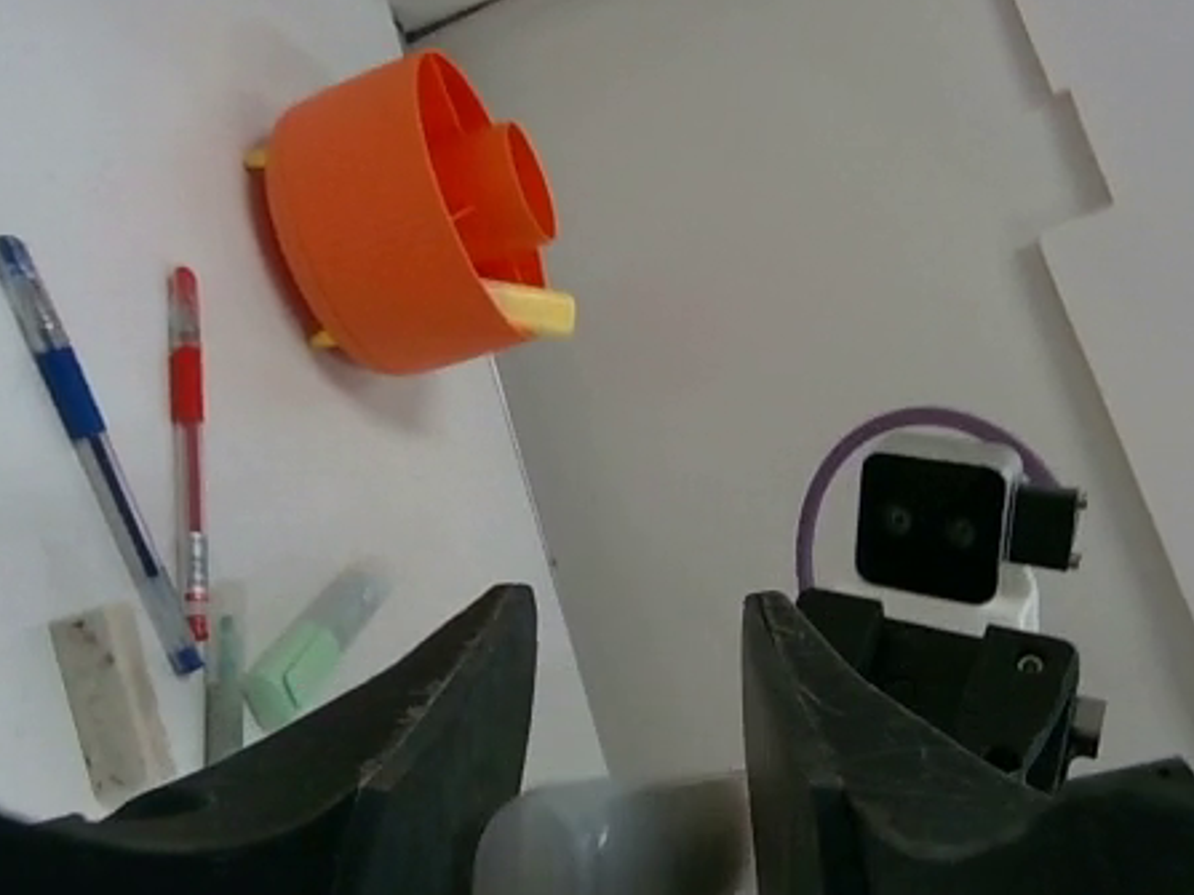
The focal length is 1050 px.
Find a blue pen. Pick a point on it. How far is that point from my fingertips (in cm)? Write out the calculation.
Where the fingertips would meet: at (632, 605), depth ~ 14.9 cm
Blue pen: at (36, 316), depth ~ 32.1 cm
Forward = object depth - fingertip depth = 32.1 - 14.9 = 17.2 cm
Right of the fingertips ~ -19.2 cm
Down from the fingertips ~ -7.0 cm
Straight-line distance = sqrt(forward**2 + right**2 + down**2) = sqrt(17.2**2 + (-19.2)**2 + (-7.0)**2) = 26.7 cm
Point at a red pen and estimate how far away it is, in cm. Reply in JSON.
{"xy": [185, 289], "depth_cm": 40.1}
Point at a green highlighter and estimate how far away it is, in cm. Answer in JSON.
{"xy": [287, 682], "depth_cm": 39.0}
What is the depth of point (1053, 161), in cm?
79.6
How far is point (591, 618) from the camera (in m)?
0.883
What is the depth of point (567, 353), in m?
0.875
